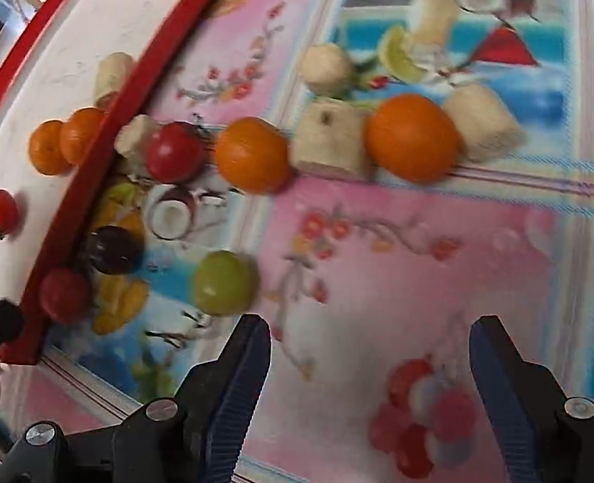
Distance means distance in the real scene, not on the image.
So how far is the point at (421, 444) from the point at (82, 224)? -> Roughly 0.229 metres.
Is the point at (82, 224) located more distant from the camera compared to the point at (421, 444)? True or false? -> True
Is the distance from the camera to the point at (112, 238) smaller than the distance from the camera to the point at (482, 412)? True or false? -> False
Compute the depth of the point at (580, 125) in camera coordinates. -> The depth is 0.153 metres.
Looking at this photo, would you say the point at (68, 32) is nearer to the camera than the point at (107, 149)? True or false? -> False
